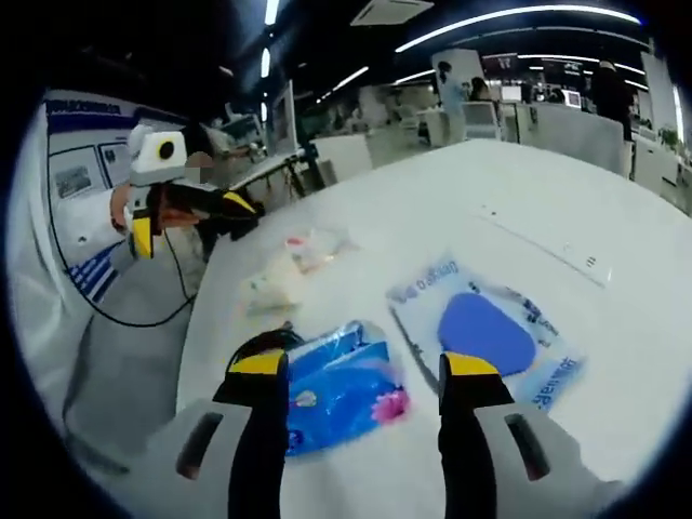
Q1. depth from camera for the spot at x=535, y=189
[inches] Answer in JSON.
A1. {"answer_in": 15.1}

Q2. distance from camera to the spot at x=518, y=143? [inches] Answer in JSON.
A2. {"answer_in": 102.6}

Q3. the spot at x=349, y=199 further than 40 inches from cam
Answer in JSON.
A3. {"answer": false}

Q4. Compared to the spot at x=177, y=180, how much farther from the lens is the spot at x=396, y=58? [inches] Answer in JSON.
A4. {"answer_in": 135.0}

Q5. Check whether the spot at x=497, y=333 lies at a greater depth than the spot at x=337, y=423. Answer in JSON.
A5. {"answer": true}

Q6. Estimate the distance that separates the spot at x=177, y=180 and the spot at x=518, y=143. [inches] Answer in JSON.
A6. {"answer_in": 154.9}

Q7. How much distance lies between the spot at x=396, y=58 and the spot at x=535, y=189, point to point? [inches] Answer in JSON.
A7. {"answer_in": 207.3}

